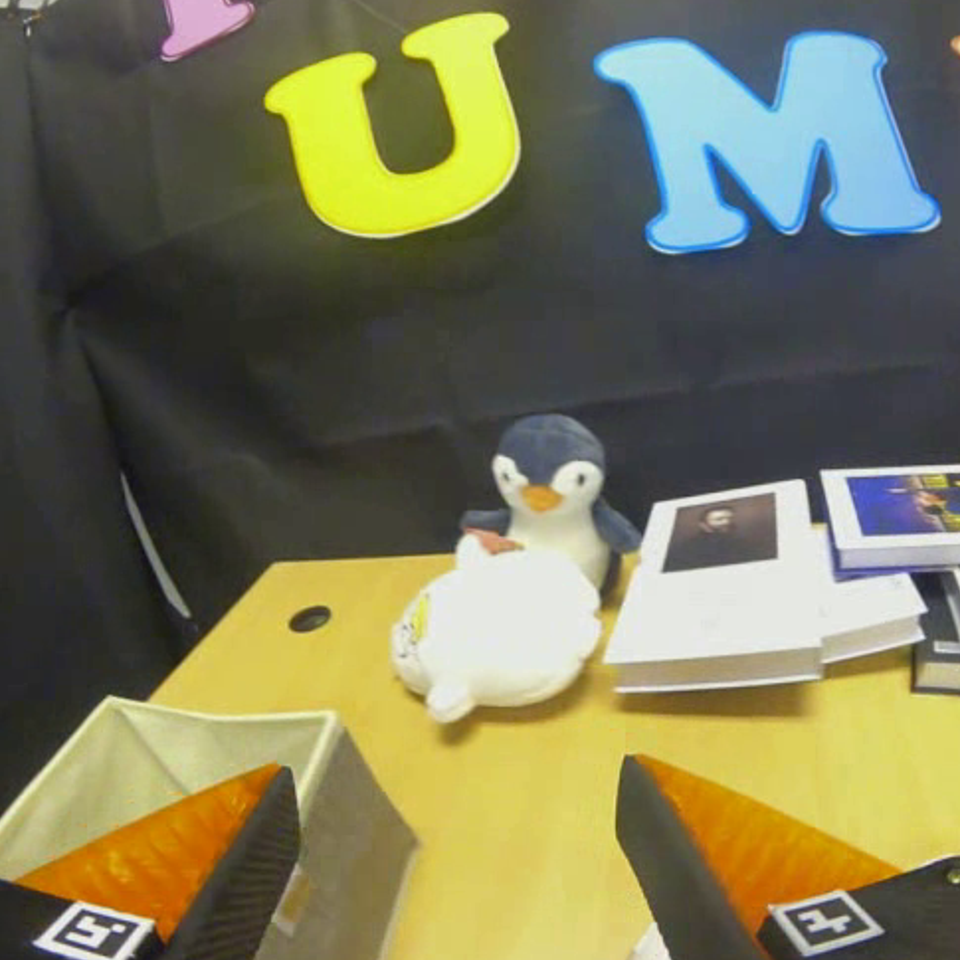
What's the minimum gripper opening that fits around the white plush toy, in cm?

Maybe 18.2 cm.

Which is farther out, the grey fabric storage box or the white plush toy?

That's the white plush toy.

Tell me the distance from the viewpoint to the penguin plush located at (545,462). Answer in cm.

It's about 57.4 cm away.

